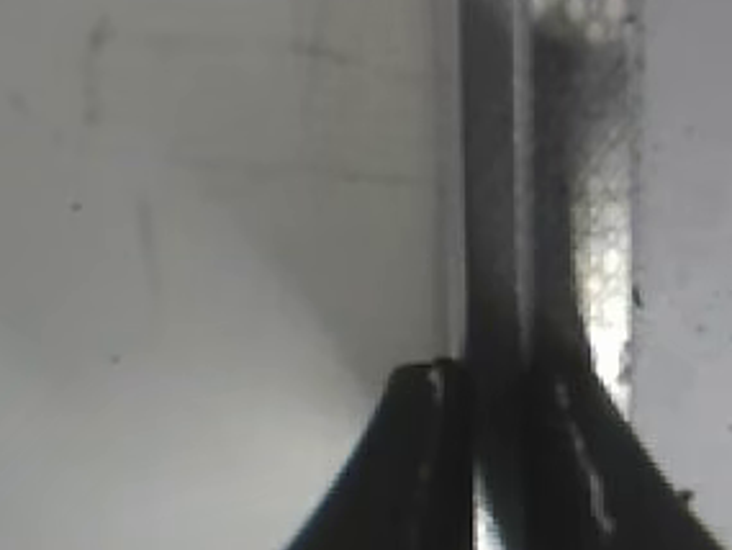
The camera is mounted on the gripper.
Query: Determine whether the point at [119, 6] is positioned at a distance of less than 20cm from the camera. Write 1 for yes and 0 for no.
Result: 1
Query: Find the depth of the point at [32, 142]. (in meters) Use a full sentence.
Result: Looking through the camera, the point at [32, 142] is about 0.111m away.
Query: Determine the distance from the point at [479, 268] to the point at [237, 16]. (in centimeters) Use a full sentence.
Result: Between the point at [479, 268] and the point at [237, 16], the distance is 3.0cm.
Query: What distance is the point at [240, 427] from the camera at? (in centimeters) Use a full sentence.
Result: The z-distance from the camera to the point at [240, 427] is 12.3cm.
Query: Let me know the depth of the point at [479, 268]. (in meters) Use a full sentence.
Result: The depth of the point at [479, 268] is 0.112m.
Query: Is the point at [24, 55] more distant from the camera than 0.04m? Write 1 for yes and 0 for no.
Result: 1
